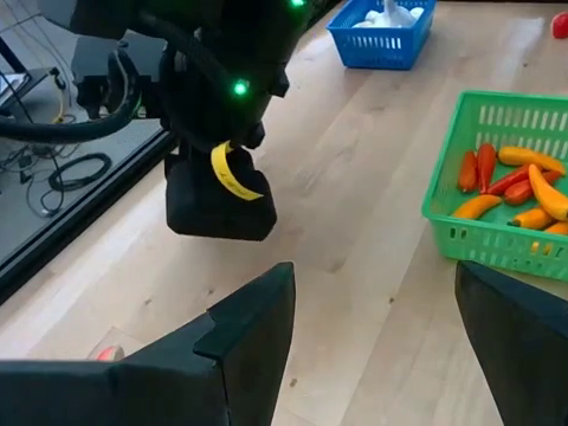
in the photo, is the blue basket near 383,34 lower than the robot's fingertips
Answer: No.
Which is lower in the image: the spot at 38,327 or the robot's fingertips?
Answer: The spot at 38,327 is lower in the image.
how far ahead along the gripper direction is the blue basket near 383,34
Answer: 15.8 inches in the pointing direction.
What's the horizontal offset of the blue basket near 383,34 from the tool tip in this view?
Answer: 1.7 inches right, roughly.
